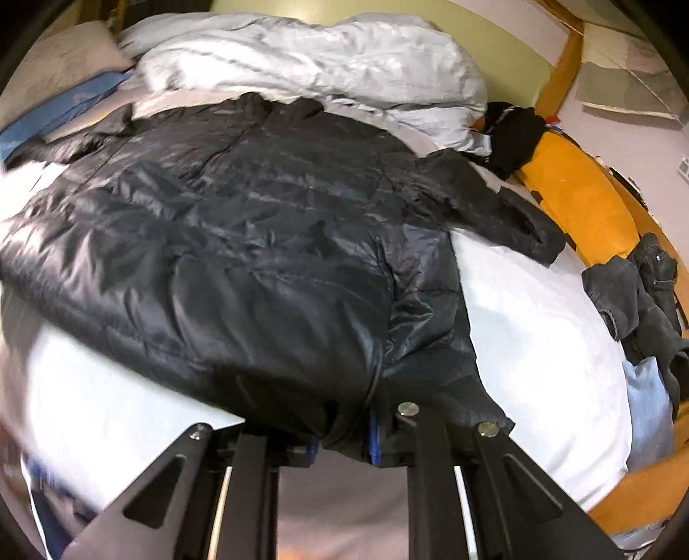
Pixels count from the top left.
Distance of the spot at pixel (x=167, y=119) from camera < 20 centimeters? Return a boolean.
false
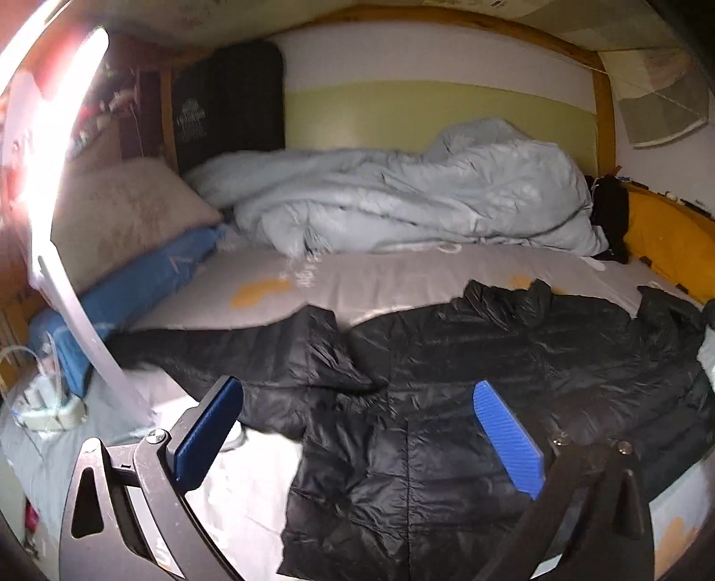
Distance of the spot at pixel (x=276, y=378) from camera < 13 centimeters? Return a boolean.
false
